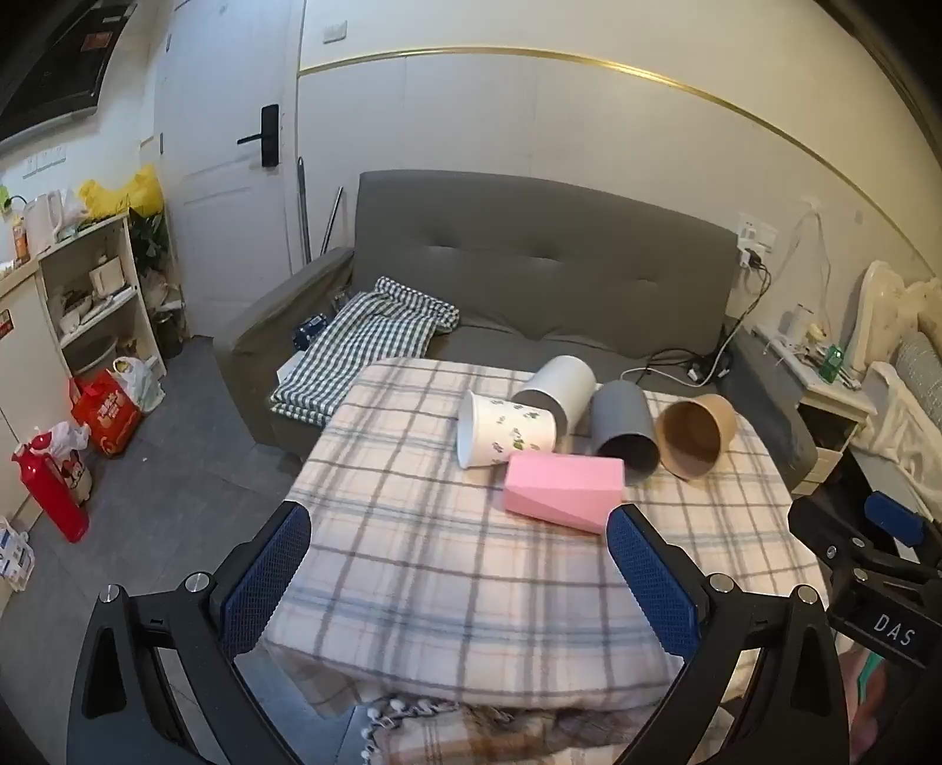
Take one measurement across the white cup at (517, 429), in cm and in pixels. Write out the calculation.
Actual size: about 9.7 cm
Opposite edges: (457, 429), (556, 429)
Size in pixels = 556 - 457 = 99 px
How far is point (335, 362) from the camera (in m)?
0.791
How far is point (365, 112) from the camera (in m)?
0.843
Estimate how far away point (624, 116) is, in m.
0.708
